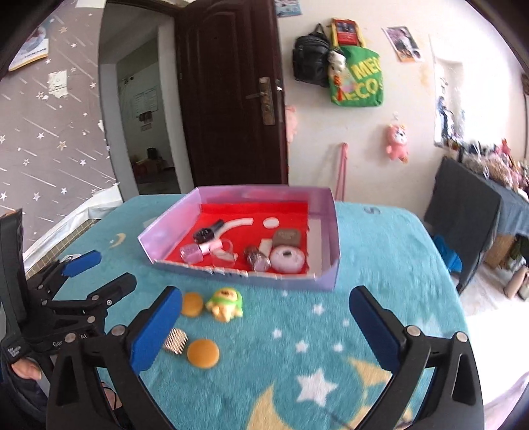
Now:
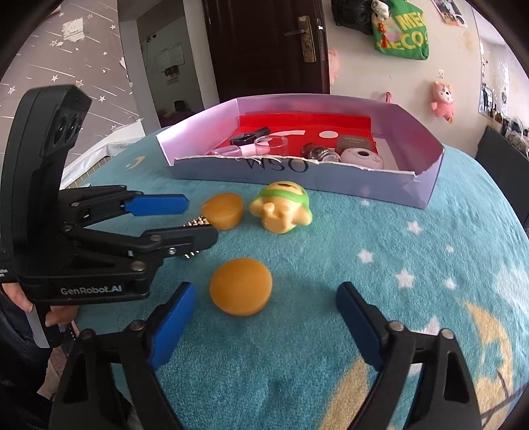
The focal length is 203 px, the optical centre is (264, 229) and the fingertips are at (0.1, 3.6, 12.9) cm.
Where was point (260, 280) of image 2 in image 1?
[212, 351]
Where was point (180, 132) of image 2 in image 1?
[156, 230]
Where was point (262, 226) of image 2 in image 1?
[213, 317]
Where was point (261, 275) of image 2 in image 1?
[213, 348]
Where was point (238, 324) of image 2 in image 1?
[204, 372]
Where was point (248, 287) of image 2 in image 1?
[206, 354]
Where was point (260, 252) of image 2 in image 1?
[213, 332]
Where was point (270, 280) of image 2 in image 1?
[217, 350]
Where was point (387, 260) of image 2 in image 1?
[291, 335]
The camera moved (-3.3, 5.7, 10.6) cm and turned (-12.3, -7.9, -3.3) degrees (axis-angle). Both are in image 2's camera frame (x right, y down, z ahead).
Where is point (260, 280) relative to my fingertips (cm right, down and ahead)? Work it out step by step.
Match in image 1: (212, 351)
Lens distortion: too large to triangulate
Depth ≈ 11.3 cm
Right of the camera = (x - centre x) · depth / focal length = (260 - 264) · 11.3 / 203 = -0.2 cm
Down from the camera = (y - centre y) · depth / focal length = (280 - 229) · 11.3 / 203 = 2.8 cm
Offset = (right, down, depth) - fingertips = (-0.2, 2.8, 11.3) - (0.1, 3.6, 12.9) = (-0.3, -0.8, -1.6) cm
Between the fingers? maybe
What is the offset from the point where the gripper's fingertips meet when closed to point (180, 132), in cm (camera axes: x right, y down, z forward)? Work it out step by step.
Match in image 1: (156, 230)
Lens distortion: too large to triangulate
Depth ≈ 24.7 cm
Right of the camera ≈ -12.1 cm
Down from the camera ≈ -13.7 cm
Offset = (right, down, depth) - fingertips = (-12.1, -13.7, 24.7) - (0.1, 3.6, 12.9) = (-12.2, -17.3, 11.8) cm
Between the fingers? no
